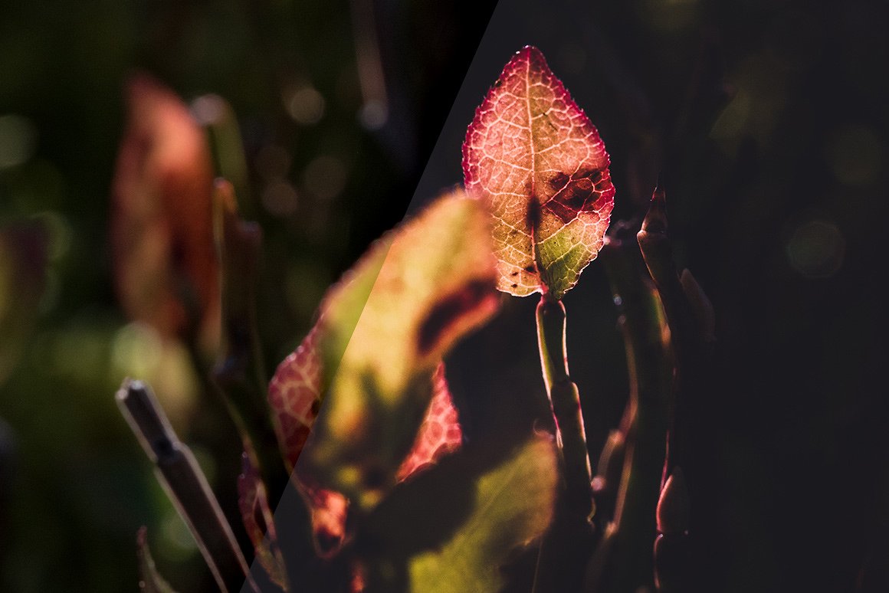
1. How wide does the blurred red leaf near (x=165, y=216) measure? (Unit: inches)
0.3 in.
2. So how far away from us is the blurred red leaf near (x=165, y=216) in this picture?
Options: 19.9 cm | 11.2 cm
11.2 cm
